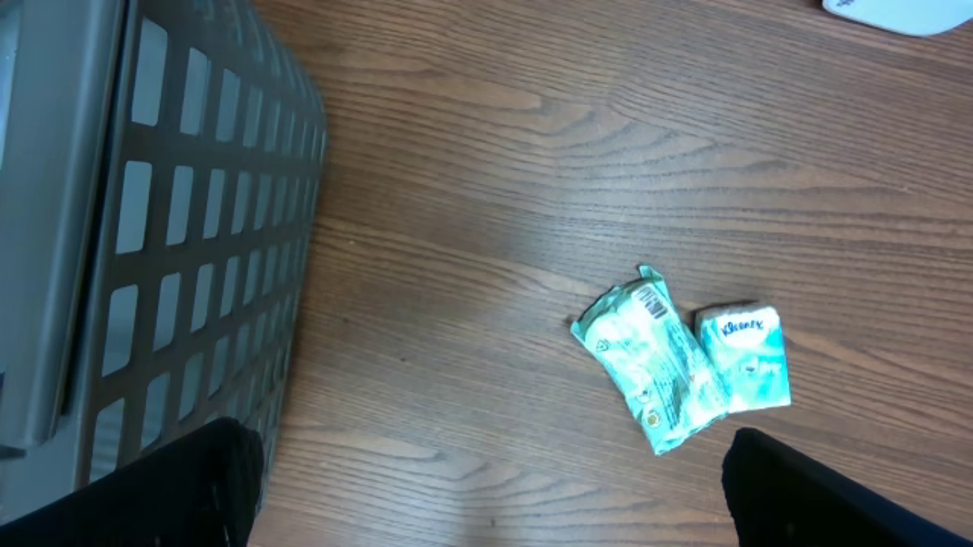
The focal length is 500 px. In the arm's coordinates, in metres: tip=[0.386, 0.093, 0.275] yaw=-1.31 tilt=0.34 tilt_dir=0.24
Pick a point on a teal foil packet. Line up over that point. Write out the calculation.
Teal foil packet: pixel (630, 328)
Going straight down, the gripper lands at: (485, 275)
Error right in the image ≈ 0.104 m
Error up in the image ≈ -0.035 m
Image right, in the arm's axes = (cos(yaw), sin(yaw)) = (cos(-1.31), sin(-1.31)) = (0.258, -0.966)
Image up, in the arm's axes = (-sin(yaw), cos(yaw)) = (0.966, 0.258)
Move = error right · image right + error up · image up = 0.104 · (0.258, -0.966) + (-0.035) · (0.966, 0.258) = (-0.007, -0.109) m
New position = tip + move = (0.386, 0.093) + (-0.007, -0.109) = (0.379, -0.016) m
Length of the move = √((-0.007)² + (-0.109)²) = 0.109 m
Lined up already (within 0.02 m)? 0.109 ≥ 0.02, so no
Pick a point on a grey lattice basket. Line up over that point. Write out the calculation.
Grey lattice basket: pixel (215, 139)
Going straight down, the gripper lands at: (485, 275)
Error right in the image ≈ -0.096 m
Error up in the image ≈ 0.071 m
Image right, in the arm's axes = (cos(yaw), sin(yaw)) = (cos(-1.31), sin(-1.31)) = (0.258, -0.966)
Image up, in the arm's axes = (-sin(yaw), cos(yaw)) = (0.966, 0.258)
Move = error right · image right + error up · image up = -0.096 · (0.258, -0.966) + 0.071 · (0.966, 0.258) = (0.044, 0.111) m
New position = tip + move = (0.386, 0.093) + (0.044, 0.111) = (0.430, 0.204) m
Length of the move = √(0.044² + 0.111²) = 0.119 m
Lined up already (within 0.02 m)? 0.119 ≥ 0.02, so no
